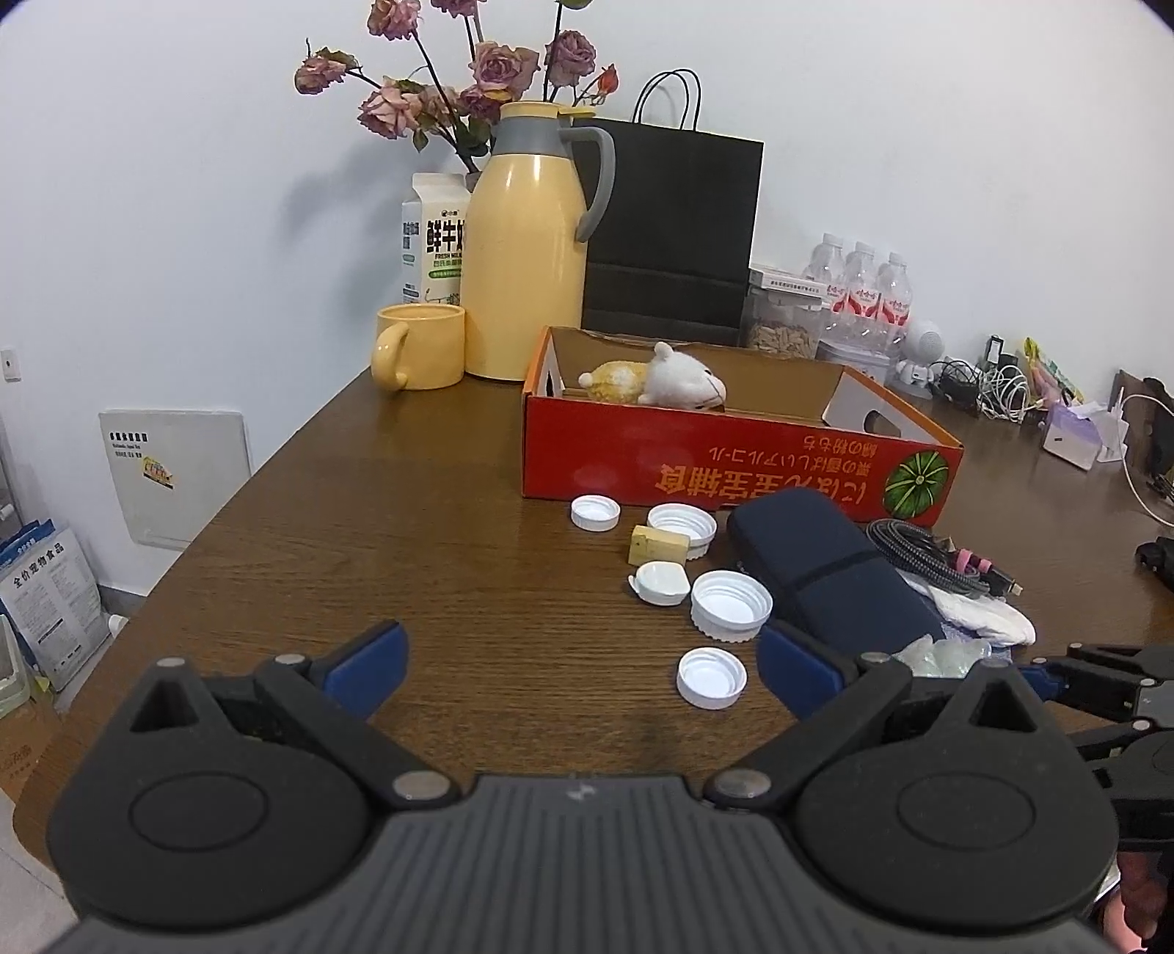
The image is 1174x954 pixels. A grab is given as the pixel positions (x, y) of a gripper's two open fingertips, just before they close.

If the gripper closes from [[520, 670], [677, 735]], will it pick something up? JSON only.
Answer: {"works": false, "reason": "misses"}

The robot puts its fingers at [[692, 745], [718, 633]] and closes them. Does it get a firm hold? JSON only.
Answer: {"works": false, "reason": "blocked"}

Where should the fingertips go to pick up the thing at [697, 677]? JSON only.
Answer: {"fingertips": [[653, 666], [763, 702]]}

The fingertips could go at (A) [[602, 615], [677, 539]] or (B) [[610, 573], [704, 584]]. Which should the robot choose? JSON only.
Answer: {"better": "A", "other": "blocked"}

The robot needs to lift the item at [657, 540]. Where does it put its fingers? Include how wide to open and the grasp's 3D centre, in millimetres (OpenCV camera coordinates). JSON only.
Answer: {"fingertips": [[619, 622], [696, 546]], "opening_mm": 86, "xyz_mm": [41, 48, 286]}

